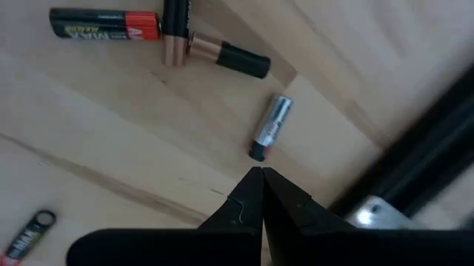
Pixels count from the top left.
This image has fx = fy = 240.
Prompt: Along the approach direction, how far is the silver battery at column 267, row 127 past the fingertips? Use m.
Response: 0.062 metres

